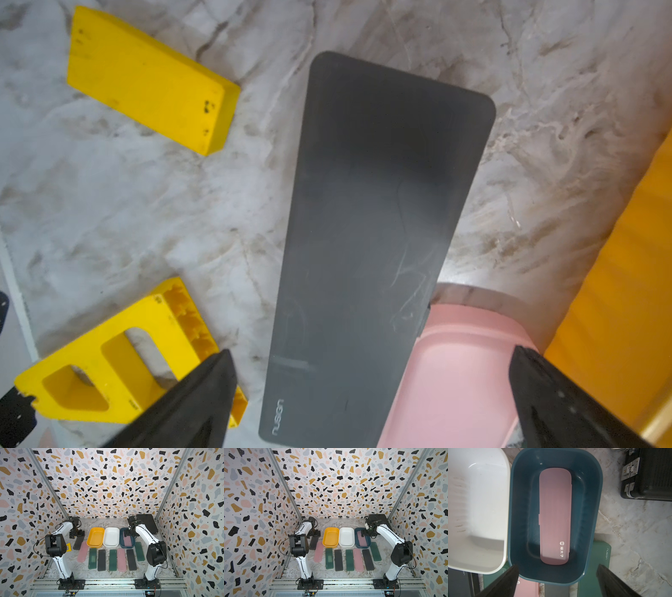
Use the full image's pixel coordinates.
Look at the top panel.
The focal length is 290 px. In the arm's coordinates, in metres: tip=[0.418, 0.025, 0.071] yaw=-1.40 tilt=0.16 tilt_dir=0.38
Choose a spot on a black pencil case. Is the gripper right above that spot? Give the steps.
Black pencil case: pixel (379, 225)
Where the gripper would land: (375, 295)
Gap right in the image ≈ 0.001 m
Gap up in the image ≈ 0.032 m
Image right, in the arm's axes = (cos(yaw), sin(yaw)) = (cos(-1.40), sin(-1.40)) = (0.170, -0.985)
Image up, in the arm's axes = (-sin(yaw), cos(yaw)) = (0.985, 0.170)
Move = gap right × image right + gap up × image up = 0.001 × (0.170, -0.985) + 0.032 × (0.985, 0.170) = (0.032, 0.004) m
Target = tip + move = (0.418, 0.025) + (0.032, 0.004) = (0.450, 0.029) m
Length of the move = √(0.032² + 0.004²) = 0.032 m
Lined up (within 0.02 m)? 0.032 ≥ 0.02, so no
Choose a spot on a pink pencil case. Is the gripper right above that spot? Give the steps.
Pink pencil case: pixel (459, 380)
Where the gripper would land: (375, 295)
Gap right in the image ≈ 0.046 m
Gap up in the image ≈ -0.060 m
Image right, in the arm's axes = (cos(yaw), sin(yaw)) = (cos(-1.40), sin(-1.40)) = (0.170, -0.985)
Image up, in the arm's axes = (-sin(yaw), cos(yaw)) = (0.985, 0.170)
Move = gap right × image right + gap up × image up = 0.046 × (0.170, -0.985) + (-0.060) × (0.985, 0.170) = (-0.051, -0.056) m
Target = tip + move = (0.418, 0.025) + (-0.051, -0.056) = (0.367, -0.031) m
Length of the move = √((-0.051)² + (-0.056)²) = 0.076 m
Lined up (within 0.02 m)? 0.076 ≥ 0.02, so no
